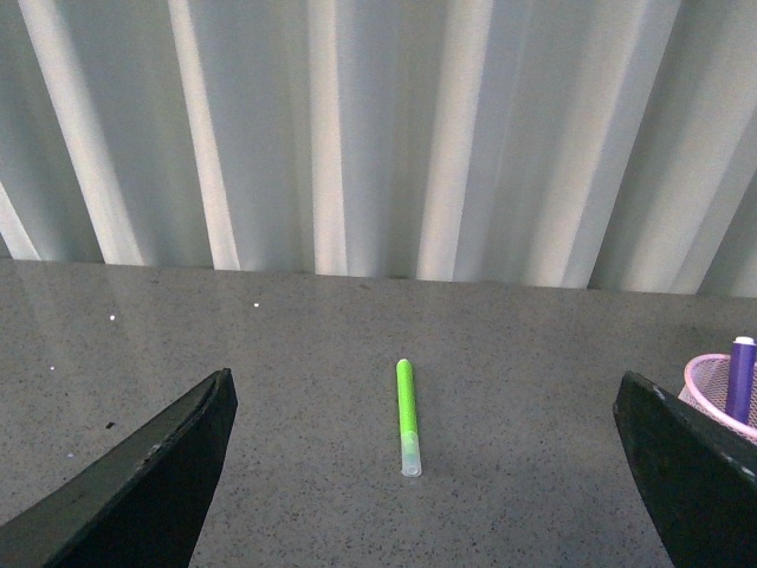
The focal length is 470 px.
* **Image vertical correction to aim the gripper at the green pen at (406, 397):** Down.
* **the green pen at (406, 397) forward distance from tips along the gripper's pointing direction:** 27 centimeters.
